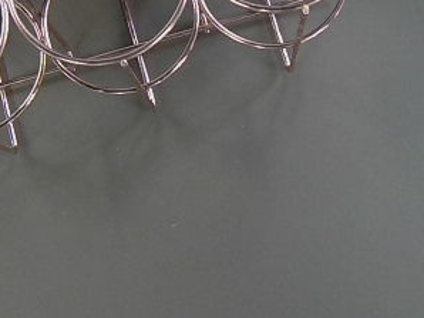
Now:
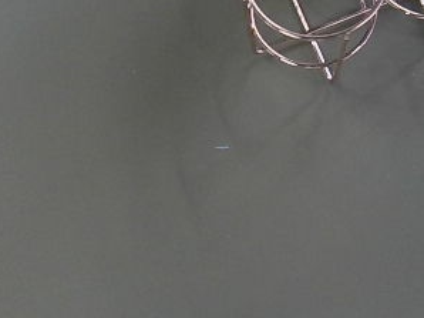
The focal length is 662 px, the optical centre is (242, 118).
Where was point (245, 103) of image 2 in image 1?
out of view
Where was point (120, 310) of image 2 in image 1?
out of view
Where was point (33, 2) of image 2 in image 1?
out of view
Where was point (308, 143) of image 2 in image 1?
out of view
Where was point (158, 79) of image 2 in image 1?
out of view
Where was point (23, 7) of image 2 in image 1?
out of view
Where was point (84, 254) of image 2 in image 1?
out of view
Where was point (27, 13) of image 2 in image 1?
out of view
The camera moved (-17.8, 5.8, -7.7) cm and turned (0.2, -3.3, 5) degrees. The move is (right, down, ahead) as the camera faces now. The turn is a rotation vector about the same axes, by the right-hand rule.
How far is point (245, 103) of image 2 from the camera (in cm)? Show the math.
Match in image 1: out of view, so can't triangulate
Depth ≈ 49.5 cm
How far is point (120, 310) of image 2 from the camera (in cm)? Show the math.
Match in image 1: out of view, so can't triangulate
Depth ≈ 47.2 cm
